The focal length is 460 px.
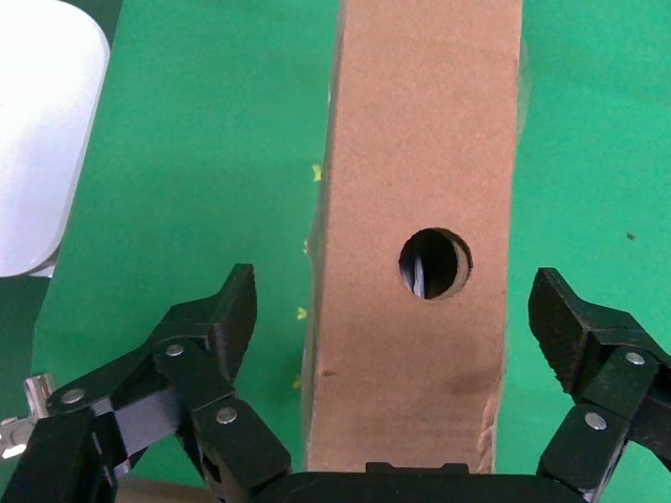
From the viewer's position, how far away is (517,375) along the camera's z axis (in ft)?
1.23

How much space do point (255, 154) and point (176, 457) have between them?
0.805 feet

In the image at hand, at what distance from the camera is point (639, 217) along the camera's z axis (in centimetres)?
38.3

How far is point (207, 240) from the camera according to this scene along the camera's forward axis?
1.256 feet

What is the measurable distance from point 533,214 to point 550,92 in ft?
0.36

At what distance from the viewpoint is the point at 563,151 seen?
1.277ft

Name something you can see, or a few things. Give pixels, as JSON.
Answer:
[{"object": "cardboard box", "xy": [412, 210]}]

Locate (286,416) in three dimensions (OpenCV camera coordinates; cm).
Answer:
(-3.9, 13.3, 37.0)

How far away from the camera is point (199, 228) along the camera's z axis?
38.4 centimetres

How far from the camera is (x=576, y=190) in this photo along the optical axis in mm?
386

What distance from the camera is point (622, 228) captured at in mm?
382

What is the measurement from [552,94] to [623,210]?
12.0cm

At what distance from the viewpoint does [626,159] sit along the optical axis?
1.270 ft

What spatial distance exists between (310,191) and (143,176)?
0.14 metres

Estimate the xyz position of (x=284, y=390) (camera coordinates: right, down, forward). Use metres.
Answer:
(-0.041, 0.112, 0.372)
